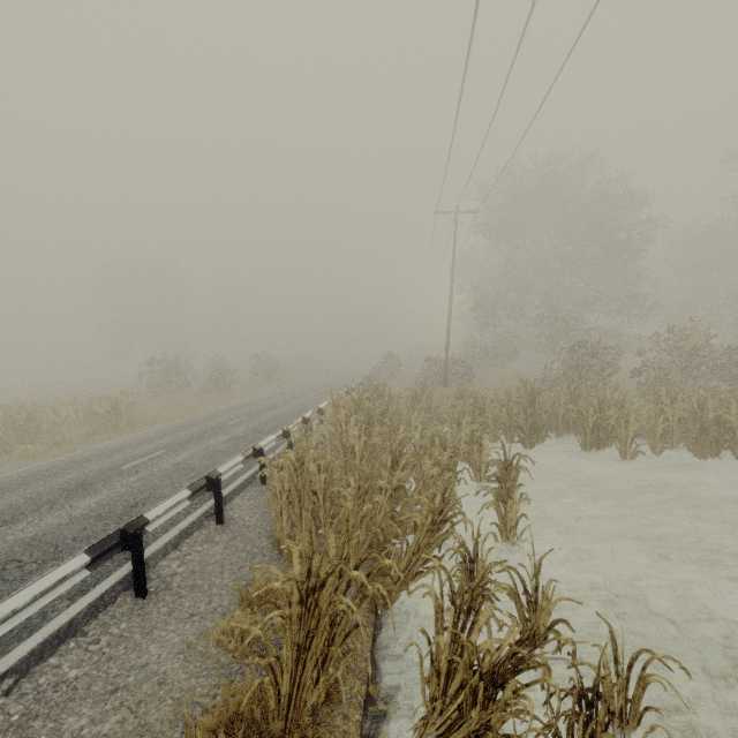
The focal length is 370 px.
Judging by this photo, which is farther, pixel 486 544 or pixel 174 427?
pixel 174 427

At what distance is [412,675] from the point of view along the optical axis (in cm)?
416

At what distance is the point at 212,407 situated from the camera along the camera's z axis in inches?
885

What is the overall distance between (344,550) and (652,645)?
447 cm

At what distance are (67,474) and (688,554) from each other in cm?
1390

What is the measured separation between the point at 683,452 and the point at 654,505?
371 cm

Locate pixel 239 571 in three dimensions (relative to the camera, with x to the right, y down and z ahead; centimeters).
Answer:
(-188, 293, 534)

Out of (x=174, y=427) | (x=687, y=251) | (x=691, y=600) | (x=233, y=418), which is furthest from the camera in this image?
(x=687, y=251)

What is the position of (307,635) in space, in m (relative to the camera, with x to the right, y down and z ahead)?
(-0.49, 2.10, 2.90)

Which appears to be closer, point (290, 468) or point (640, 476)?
point (290, 468)

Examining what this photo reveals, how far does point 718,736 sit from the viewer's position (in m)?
3.55

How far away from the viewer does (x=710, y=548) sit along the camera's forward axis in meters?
6.63

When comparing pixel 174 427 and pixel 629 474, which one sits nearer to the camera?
pixel 629 474

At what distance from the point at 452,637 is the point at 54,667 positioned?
4044mm

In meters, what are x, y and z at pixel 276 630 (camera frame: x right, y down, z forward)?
(-1.05, 2.95, 4.17)

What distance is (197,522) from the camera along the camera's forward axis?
22.2 ft

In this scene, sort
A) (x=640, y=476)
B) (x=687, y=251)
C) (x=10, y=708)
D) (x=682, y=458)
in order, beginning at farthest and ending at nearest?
(x=687, y=251)
(x=682, y=458)
(x=640, y=476)
(x=10, y=708)

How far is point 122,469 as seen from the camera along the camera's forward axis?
975 centimetres

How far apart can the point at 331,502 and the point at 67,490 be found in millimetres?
6416

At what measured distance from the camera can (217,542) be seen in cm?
620

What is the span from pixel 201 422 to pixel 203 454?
20.3 ft

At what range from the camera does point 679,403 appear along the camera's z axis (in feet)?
32.0
